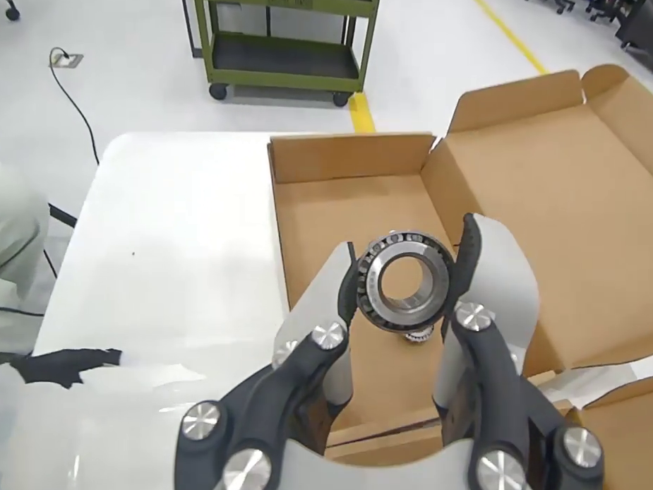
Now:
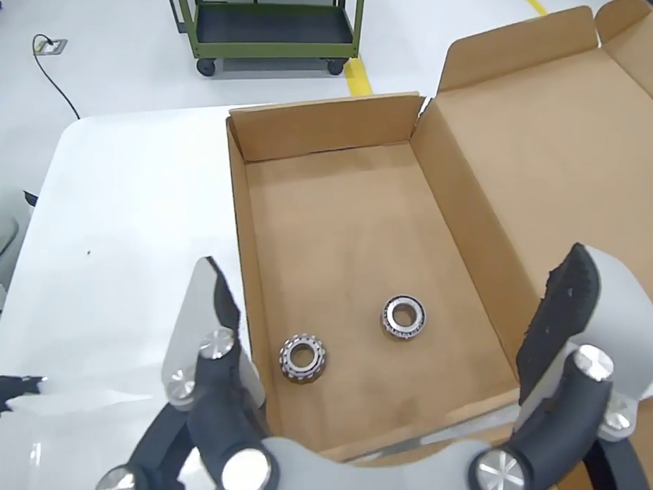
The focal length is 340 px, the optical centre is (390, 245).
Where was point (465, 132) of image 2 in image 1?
[471, 168]
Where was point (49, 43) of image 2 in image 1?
[65, 56]
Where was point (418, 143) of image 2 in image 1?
[428, 175]
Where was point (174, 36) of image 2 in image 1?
[188, 60]
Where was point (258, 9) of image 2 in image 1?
[271, 42]
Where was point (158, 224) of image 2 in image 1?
[198, 233]
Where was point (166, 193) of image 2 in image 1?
[206, 206]
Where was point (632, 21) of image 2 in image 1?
[613, 83]
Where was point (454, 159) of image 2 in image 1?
[460, 190]
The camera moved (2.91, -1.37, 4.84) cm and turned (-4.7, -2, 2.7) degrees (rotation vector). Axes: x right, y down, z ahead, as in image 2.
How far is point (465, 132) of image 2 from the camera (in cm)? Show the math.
Match in image 1: (471, 168)
Lens distortion: small
With the camera's turn undone = (471, 168) rotated by (4.7, 2, -2.7) degrees = (481, 133)
Shift in x = 481 - 465 = 16 px
Pixels from centre = 481 - 390 = 91 px
Depth = (focal length · move right - pixels from centre · move ahead) / shift = (340 · 2.91 - 91 · 4.84) / 16 = (989.4 - 440.44) / 16 = 548.96 / 16 = 34.3 cm
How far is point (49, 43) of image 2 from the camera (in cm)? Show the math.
Match in image 1: (65, 56)
Lens distortion: too large to triangulate
Depth ≈ 135.1 cm
